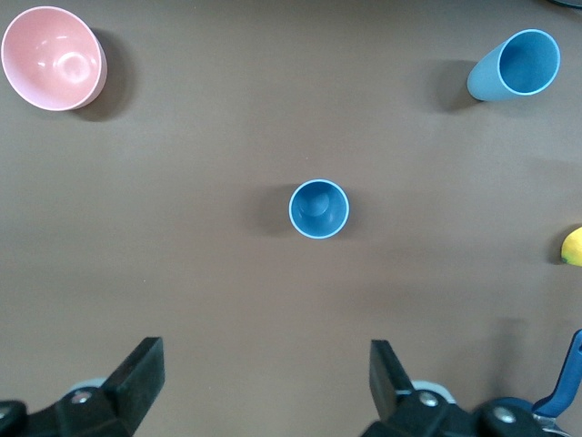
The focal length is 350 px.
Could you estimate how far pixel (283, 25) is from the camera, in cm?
Maybe 52.2 cm.
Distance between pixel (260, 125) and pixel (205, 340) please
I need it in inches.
About 14.6 in.
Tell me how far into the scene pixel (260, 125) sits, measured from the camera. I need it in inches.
Roughly 21.5 in from the viewpoint.
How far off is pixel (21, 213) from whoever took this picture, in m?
Approximately 0.567 m.
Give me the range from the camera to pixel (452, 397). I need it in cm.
Somewhere near 62.1 cm.
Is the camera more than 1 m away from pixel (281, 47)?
no
